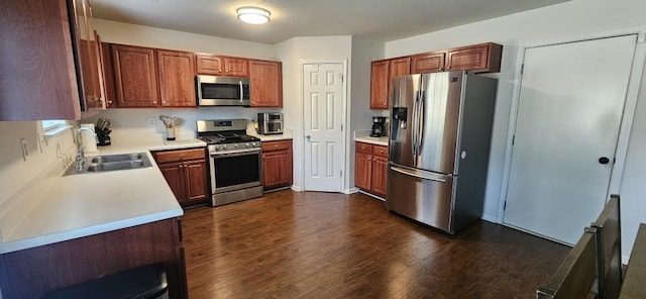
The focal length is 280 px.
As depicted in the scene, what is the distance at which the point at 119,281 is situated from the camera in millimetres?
1174

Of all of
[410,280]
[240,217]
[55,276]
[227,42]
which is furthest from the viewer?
[227,42]

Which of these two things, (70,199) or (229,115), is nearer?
(70,199)

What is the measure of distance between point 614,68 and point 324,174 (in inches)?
133

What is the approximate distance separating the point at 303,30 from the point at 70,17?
2.89 metres

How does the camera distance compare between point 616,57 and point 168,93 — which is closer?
point 616,57

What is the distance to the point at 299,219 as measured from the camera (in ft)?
11.1

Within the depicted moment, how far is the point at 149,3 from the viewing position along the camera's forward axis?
9.05 ft

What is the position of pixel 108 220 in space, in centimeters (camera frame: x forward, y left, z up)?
(130, 99, -33)

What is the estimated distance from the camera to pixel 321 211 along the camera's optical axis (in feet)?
11.9

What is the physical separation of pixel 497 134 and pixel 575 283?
267 cm

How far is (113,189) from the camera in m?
1.76

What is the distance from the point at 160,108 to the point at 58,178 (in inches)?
72.2

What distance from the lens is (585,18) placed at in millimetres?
2555

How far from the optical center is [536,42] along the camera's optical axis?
2.85 meters

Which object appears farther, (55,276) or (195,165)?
(195,165)

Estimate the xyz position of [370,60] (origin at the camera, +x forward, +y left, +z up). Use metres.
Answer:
(4.30, -0.74, 1.37)

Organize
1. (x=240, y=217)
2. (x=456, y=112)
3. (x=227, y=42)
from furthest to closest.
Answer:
(x=227, y=42), (x=240, y=217), (x=456, y=112)

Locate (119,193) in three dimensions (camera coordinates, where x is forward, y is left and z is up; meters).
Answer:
(1.67, 1.21, -0.26)

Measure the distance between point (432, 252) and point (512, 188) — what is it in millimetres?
1315

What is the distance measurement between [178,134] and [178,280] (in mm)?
2967

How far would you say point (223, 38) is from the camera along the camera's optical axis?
4.19 meters

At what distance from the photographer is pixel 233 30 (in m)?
3.78
